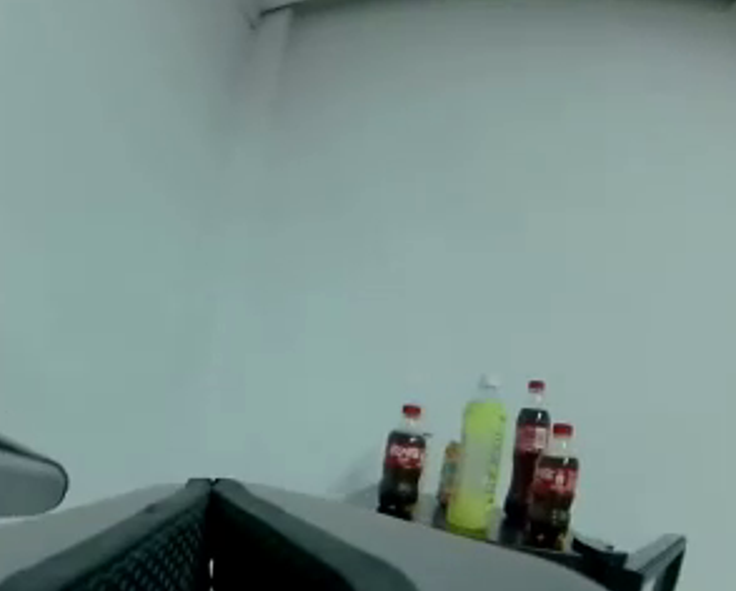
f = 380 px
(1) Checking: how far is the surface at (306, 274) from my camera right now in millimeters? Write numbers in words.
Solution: one thousand fifty-eight millimetres
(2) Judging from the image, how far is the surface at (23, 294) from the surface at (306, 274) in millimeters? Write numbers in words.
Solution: seven hundred twenty-six millimetres
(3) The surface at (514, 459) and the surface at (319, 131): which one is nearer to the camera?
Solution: the surface at (514, 459)
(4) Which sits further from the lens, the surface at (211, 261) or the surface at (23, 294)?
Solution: the surface at (211, 261)
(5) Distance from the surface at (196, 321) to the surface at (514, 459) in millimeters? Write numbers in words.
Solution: eight hundred forty-one millimetres
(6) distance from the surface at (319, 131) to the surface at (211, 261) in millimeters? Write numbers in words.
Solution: five hundred sixty-eight millimetres
